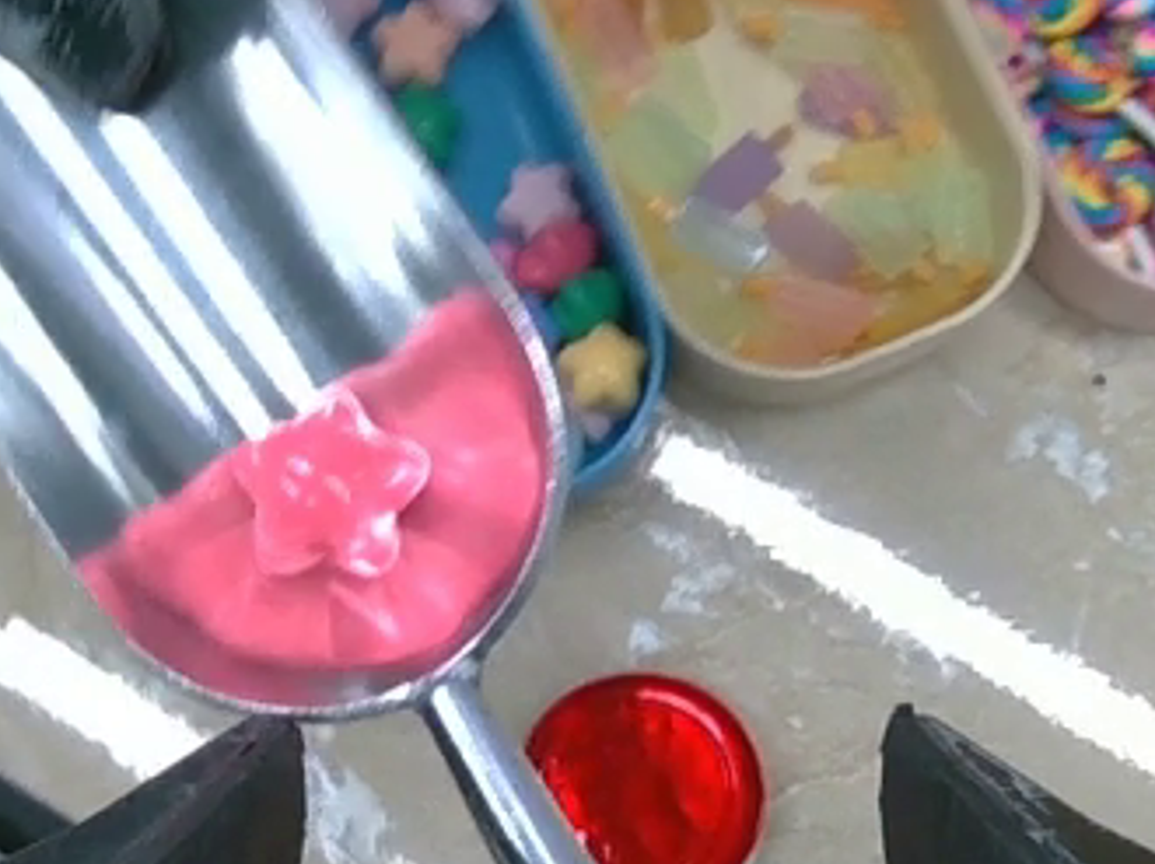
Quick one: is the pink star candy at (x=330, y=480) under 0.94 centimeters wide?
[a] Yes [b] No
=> [b] No
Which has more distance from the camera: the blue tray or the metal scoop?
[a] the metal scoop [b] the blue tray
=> [b] the blue tray
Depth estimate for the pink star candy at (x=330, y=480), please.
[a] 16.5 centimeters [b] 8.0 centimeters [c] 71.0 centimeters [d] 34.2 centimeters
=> [a] 16.5 centimeters
